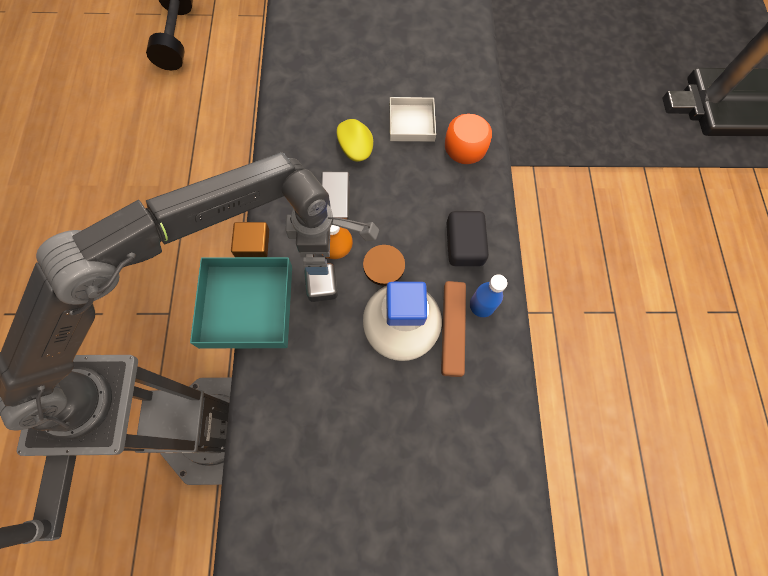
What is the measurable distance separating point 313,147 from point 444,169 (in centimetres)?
35.0

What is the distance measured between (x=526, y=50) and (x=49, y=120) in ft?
7.613

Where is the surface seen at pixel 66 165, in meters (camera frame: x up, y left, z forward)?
(0.548, 1.420, 2.140)

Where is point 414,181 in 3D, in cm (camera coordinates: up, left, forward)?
(27.5, -7.9, 123.8)

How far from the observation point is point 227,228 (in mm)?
2058

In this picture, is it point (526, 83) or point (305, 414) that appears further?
point (526, 83)

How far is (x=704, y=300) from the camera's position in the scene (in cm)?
200.8

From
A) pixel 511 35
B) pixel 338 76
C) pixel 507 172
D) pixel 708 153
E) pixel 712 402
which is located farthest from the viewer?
pixel 511 35

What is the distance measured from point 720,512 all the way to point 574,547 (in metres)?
0.560

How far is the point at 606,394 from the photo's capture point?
1.865 m

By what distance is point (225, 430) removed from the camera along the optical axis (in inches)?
62.60

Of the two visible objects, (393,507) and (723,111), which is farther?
(723,111)

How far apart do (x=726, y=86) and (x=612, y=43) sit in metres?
0.587

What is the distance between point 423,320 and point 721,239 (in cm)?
184.3

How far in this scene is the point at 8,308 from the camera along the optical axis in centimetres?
191.3

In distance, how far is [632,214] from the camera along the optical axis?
2.137 m

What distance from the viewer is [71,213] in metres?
2.062

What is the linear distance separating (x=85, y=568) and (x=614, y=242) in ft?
7.761

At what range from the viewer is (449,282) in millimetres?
1115

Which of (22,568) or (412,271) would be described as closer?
(412,271)

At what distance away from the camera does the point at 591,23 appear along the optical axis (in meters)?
2.499

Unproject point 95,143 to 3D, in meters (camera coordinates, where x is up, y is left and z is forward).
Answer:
(0.659, 1.316, 2.183)

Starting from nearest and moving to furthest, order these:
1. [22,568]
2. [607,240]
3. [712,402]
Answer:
1. [22,568]
2. [712,402]
3. [607,240]
